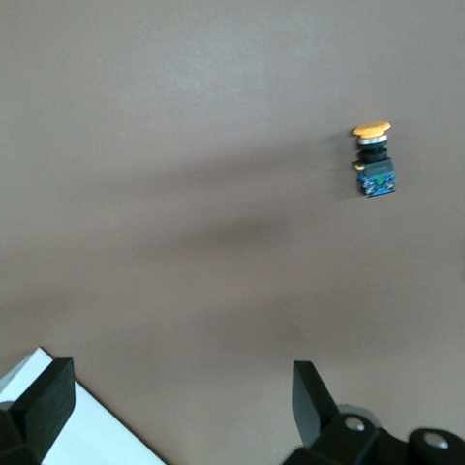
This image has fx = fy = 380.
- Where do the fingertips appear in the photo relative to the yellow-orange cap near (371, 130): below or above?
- Below
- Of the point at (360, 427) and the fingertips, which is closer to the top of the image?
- The fingertips
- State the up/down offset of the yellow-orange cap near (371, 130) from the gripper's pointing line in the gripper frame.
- Up 14.4 centimeters
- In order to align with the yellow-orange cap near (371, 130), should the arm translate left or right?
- Right
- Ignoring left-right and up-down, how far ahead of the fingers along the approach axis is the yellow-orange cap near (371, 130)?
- 26.1 centimeters
